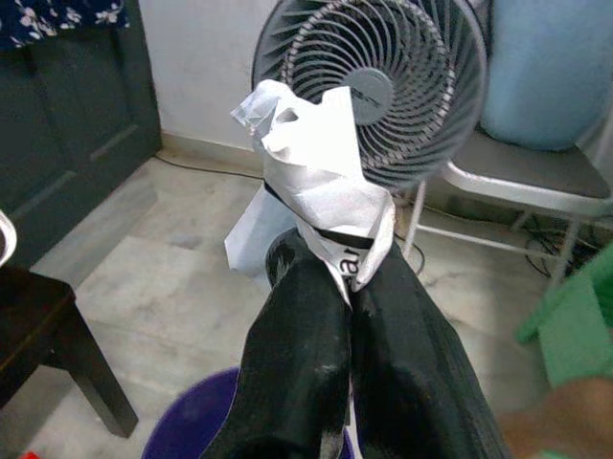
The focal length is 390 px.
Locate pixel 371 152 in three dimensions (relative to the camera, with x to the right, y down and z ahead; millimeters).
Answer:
(76, -86, 454)

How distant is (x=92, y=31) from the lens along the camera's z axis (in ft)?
3.393

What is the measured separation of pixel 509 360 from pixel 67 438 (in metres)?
0.941

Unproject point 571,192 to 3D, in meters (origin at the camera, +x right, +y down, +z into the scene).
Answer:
(0.545, -0.070, 0.801)

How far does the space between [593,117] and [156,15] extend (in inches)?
47.78

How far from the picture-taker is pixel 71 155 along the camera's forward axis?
1.057 m

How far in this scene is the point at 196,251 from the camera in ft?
3.594

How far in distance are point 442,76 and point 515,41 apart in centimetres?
63.4

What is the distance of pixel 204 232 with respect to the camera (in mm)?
1152

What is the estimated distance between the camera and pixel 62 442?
2.440 feet

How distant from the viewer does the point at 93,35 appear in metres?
1.042

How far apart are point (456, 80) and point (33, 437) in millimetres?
932

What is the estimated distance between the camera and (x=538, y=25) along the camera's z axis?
856mm

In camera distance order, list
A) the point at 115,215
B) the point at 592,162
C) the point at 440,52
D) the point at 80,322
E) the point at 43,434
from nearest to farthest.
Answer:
the point at 440,52 < the point at 80,322 < the point at 43,434 < the point at 592,162 < the point at 115,215

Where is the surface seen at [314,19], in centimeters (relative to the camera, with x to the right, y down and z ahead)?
(0.9, -20.8, 39.1)

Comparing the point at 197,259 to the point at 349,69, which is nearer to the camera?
the point at 349,69

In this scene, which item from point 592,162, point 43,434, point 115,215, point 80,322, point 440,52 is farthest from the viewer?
point 115,215

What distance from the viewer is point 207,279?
102.6 centimetres

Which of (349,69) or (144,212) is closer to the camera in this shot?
(349,69)

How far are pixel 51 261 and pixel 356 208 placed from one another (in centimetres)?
116.7

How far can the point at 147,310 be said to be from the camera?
94.7cm

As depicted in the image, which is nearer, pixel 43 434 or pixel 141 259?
pixel 43 434

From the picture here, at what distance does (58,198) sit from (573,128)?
4.269ft
